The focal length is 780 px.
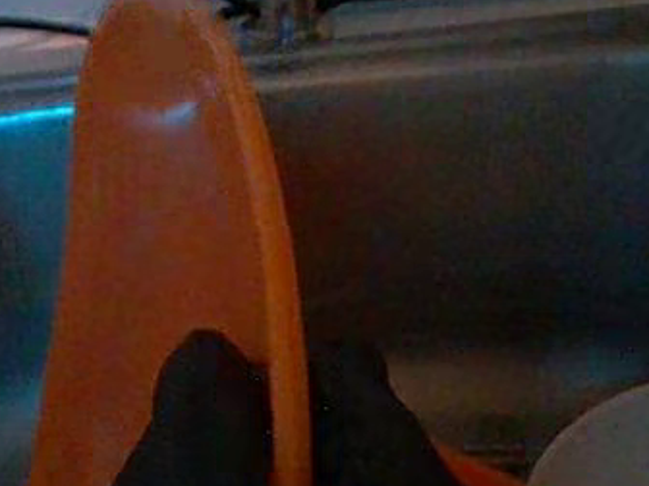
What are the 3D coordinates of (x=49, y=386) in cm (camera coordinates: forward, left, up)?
(24.2, 9.1, -4.7)

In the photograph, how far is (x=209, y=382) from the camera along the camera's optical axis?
76mm

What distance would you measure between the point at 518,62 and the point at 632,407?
148 mm

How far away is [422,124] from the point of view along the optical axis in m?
0.345

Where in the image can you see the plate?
(159, 319)

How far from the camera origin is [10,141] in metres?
0.326

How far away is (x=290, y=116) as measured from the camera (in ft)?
1.114

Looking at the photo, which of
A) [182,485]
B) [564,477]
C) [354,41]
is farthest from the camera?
[354,41]

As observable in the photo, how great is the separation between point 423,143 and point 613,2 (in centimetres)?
11.4

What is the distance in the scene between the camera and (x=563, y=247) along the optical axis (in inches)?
14.30

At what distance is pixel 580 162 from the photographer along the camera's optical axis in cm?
34.9

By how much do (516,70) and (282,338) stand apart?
285 mm

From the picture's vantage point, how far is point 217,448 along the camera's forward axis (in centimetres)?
6.7

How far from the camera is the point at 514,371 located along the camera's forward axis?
38.3 centimetres

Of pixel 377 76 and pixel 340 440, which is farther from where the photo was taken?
pixel 377 76

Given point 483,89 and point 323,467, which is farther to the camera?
point 483,89

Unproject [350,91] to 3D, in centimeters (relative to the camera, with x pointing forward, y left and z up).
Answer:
(33.9, -0.9, 6.4)
